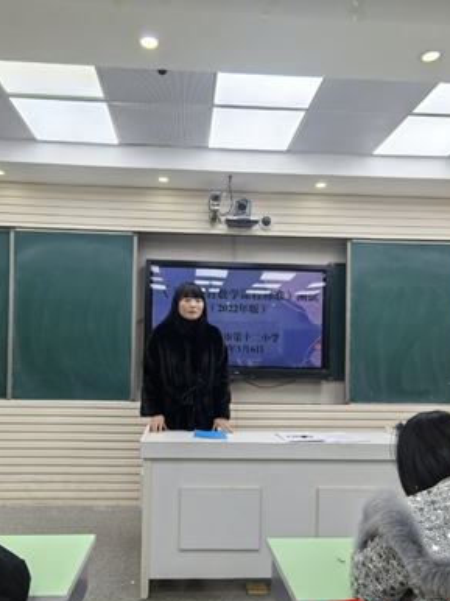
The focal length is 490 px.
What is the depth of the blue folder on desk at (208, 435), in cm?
267.4
